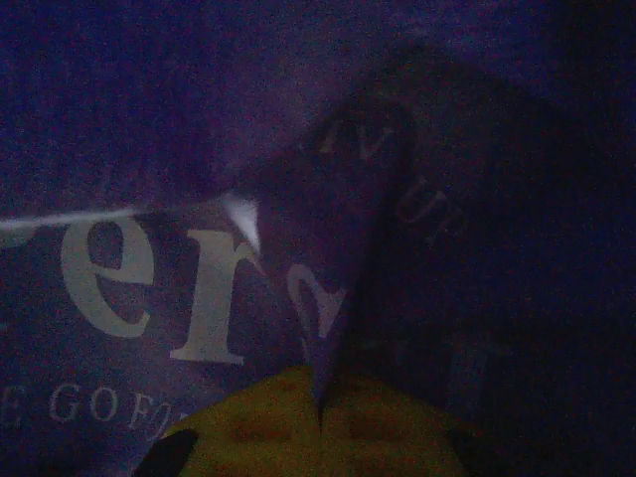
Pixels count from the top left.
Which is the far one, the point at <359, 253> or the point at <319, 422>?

Of the point at <359, 253> and the point at <319, 422>, the one with the larger depth is the point at <359, 253>.

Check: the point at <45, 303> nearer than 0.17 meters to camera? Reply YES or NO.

YES

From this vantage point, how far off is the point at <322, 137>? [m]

Relative to the camera, the point at <322, 137> sits at a depth of 0.101 meters.

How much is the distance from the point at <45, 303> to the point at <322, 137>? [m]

The Euclidean distance from the point at <45, 303> to the point at <322, 137> measures 0.086 meters.

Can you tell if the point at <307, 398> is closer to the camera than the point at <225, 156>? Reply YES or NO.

YES

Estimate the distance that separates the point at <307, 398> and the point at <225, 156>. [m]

The point at <307, 398> and the point at <225, 156> sit about 0.064 meters from each other.

